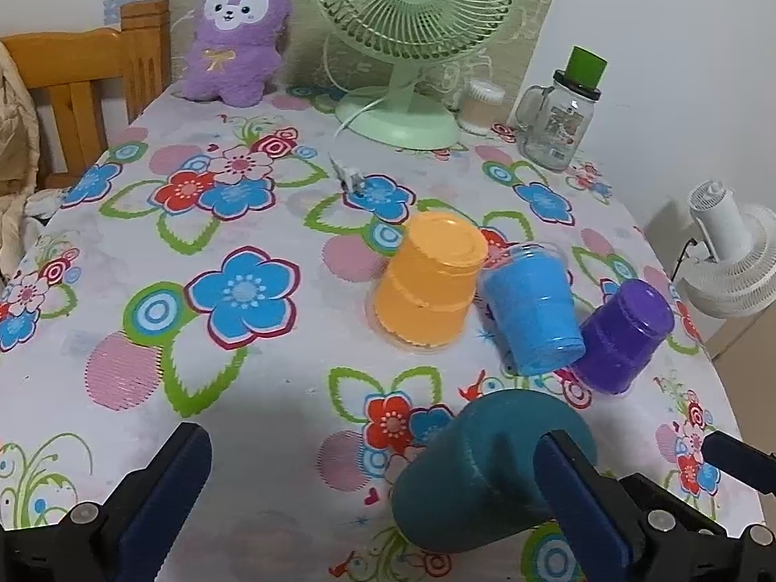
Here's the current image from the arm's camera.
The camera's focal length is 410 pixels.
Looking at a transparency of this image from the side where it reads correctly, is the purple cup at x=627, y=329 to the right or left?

Right.

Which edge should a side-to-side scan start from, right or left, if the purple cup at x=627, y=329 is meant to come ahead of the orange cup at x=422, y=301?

Right.

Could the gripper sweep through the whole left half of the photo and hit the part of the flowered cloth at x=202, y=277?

Yes.

